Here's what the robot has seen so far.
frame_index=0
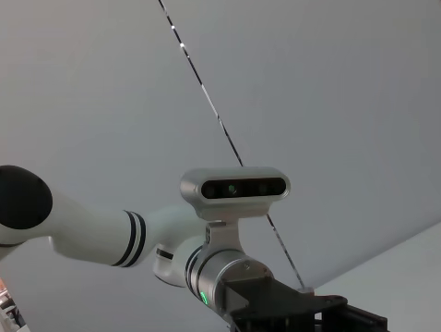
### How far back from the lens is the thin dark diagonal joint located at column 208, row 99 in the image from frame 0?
~878 mm

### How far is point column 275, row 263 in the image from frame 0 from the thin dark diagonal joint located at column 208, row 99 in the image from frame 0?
~283 mm

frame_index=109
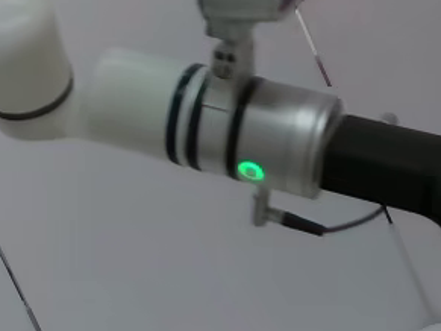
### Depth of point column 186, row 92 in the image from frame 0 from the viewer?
~877 mm

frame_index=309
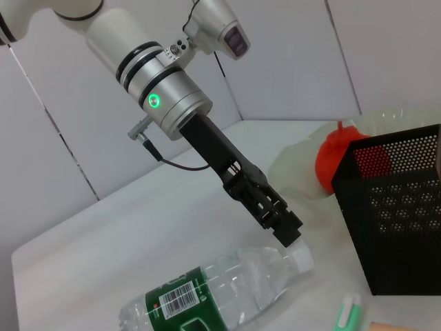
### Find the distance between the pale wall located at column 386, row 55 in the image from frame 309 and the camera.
~605 mm

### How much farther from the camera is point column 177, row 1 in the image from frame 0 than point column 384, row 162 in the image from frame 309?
511 mm

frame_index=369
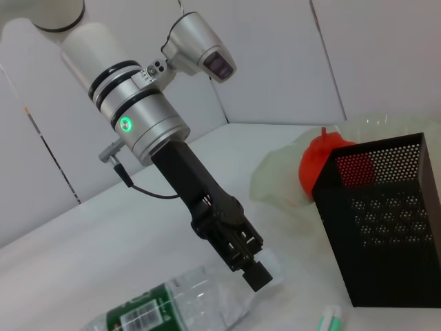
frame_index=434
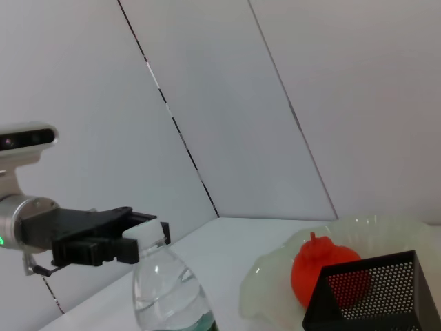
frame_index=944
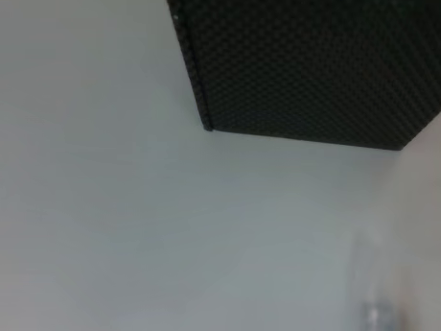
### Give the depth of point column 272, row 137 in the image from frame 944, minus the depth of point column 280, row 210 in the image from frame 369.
-327 mm

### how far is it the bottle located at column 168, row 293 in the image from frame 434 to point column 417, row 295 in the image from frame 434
~192 mm

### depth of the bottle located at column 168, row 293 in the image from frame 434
~352 mm

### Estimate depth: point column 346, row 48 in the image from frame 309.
~659 mm

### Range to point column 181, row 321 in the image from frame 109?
~953 mm

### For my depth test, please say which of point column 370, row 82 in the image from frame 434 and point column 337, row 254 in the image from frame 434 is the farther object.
point column 370, row 82 in the image from frame 434

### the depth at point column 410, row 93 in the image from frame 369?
~580 mm

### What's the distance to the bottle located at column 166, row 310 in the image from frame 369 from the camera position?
~350 mm

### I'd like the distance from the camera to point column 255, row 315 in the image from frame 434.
~441 mm

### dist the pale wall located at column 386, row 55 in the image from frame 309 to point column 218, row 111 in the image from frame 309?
~497 mm

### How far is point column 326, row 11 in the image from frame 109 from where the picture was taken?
~971 mm

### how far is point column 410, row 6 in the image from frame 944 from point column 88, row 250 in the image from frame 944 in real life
~134 mm

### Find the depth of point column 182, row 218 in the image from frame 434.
~1000 mm

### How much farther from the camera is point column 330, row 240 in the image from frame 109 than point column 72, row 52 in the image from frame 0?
143 mm

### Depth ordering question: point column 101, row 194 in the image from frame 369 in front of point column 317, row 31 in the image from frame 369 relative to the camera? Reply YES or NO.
NO

